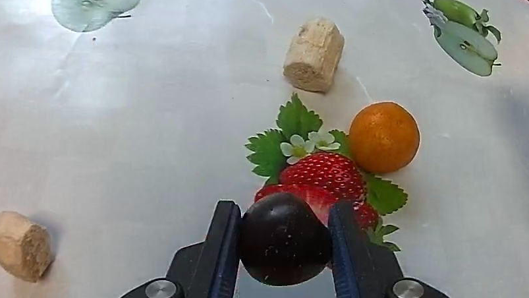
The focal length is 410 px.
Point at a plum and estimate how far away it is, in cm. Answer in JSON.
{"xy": [286, 245], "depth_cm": 10.8}
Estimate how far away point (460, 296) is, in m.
0.165
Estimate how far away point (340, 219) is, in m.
0.112
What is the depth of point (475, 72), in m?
0.270
